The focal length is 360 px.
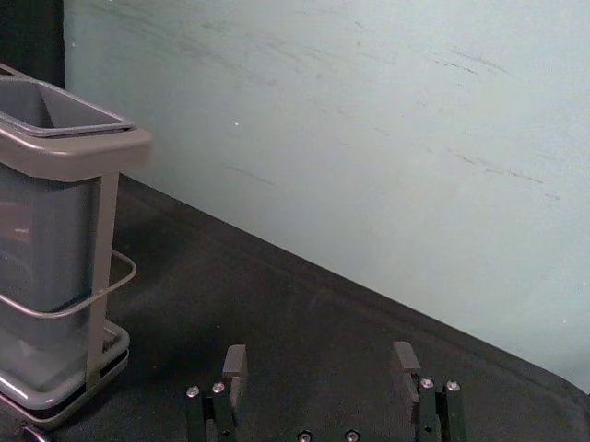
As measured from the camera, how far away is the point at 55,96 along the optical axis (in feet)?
0.585

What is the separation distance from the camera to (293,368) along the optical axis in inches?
11.53

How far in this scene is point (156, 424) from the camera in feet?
0.757

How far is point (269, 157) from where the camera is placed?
2.384 ft

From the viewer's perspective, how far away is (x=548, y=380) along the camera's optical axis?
373 millimetres

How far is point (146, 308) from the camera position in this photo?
0.297 metres

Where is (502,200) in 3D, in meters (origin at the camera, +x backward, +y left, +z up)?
(-0.621, -0.359, 0.037)

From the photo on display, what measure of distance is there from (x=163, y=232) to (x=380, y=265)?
0.477 metres

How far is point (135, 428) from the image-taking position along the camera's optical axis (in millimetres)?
226

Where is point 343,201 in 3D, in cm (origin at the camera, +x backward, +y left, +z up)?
(-71.2, -9.6, 4.0)

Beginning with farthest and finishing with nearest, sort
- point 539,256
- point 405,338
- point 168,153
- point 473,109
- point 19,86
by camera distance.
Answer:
point 168,153
point 539,256
point 473,109
point 405,338
point 19,86

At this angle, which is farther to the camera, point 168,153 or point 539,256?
point 168,153

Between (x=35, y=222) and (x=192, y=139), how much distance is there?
0.647 meters

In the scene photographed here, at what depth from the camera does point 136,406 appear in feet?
0.775

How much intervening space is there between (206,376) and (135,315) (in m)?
0.076

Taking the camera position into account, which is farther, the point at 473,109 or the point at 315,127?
the point at 315,127

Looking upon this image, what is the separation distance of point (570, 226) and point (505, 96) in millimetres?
246

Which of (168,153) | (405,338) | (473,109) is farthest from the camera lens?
(168,153)

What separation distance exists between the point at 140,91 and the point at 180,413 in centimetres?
70.4

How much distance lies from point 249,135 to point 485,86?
1.387 ft

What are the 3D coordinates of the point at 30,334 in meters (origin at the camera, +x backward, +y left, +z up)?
(-0.182, 0.133, -0.057)

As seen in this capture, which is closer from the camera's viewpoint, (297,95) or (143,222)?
(143,222)

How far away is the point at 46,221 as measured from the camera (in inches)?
5.86
